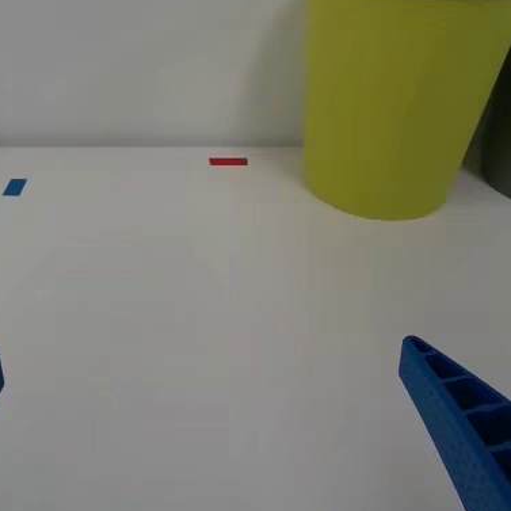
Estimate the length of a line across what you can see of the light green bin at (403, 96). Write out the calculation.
Real size ≈ 16.6 cm
Edges: (307, 81), (491, 90)
Size in pixels = √((491 − 307)² + (90 − 81)²) = 184 px
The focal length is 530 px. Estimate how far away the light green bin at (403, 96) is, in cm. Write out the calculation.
Depth = focal length × real size / size in pixels = 530 × 16.6 / 184 = 47.8 cm
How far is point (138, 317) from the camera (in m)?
0.423
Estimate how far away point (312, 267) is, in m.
0.478
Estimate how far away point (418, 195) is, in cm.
52.6
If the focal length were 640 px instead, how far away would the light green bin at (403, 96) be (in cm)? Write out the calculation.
Depth = focal length × real size / size in pixels = 640 × 16.6 / 184 = 57.7 cm
